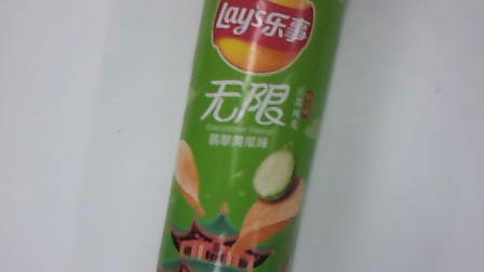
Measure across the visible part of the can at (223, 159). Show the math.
Physical size ≈ 6.1 cm
Edge pixels: (177, 151), (308, 175)
Apparent size = sqrt((308 - 177)^2 + (175 - 151)^2) = 133 px
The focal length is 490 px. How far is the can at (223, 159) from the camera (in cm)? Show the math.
Depth = focal length * physical size / apparent size = 490 * 6.1 / 133 = 22.5 cm
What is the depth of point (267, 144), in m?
0.211
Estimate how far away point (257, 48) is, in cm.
20.7
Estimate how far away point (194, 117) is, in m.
0.220
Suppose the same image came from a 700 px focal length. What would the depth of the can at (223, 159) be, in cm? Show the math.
Depth = focal length * physical size / apparent size = 700 * 6.1 / 133 = 32.1 cm
